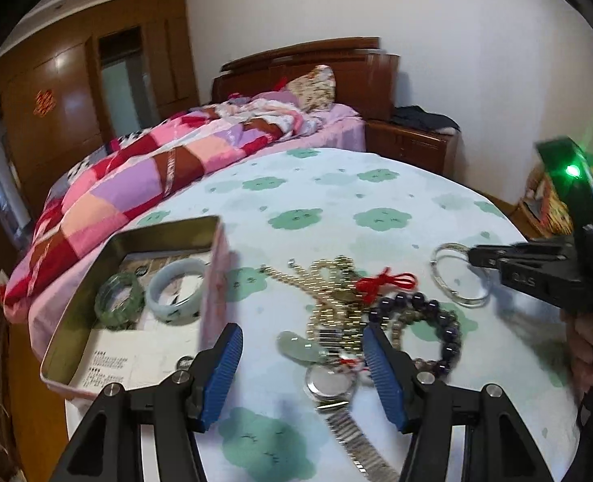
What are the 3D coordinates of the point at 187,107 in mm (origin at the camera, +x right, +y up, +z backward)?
(-1507, 1889, -2884)

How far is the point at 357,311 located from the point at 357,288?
0.073 feet

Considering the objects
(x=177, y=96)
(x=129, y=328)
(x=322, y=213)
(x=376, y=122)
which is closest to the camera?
(x=129, y=328)

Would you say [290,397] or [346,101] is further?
[346,101]

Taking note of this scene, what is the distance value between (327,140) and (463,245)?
1.13 m

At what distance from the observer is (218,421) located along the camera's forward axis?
0.13 m

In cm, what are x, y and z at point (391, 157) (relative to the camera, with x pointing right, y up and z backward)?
(58.2, 52.8, -140.4)

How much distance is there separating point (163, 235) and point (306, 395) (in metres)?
0.23

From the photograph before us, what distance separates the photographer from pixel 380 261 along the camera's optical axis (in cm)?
23.8

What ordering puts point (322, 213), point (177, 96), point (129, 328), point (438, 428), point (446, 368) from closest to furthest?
1. point (438, 428)
2. point (446, 368)
3. point (129, 328)
4. point (322, 213)
5. point (177, 96)

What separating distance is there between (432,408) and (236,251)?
0.830 ft

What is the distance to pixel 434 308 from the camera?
171 millimetres

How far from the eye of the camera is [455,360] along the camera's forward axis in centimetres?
14.2

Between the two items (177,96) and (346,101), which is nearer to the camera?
(346,101)

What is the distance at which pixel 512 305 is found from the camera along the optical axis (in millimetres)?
164

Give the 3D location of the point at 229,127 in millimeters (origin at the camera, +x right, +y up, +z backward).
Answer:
(-318, 544, -1076)

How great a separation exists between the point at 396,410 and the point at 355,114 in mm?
1716

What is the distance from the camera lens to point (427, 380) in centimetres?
6.6

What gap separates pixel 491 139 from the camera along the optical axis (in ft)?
3.82

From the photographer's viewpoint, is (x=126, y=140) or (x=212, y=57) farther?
(x=212, y=57)

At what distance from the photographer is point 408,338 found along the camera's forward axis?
16.8 cm

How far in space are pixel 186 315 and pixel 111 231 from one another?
2.208ft

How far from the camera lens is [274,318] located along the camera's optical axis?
0.20m
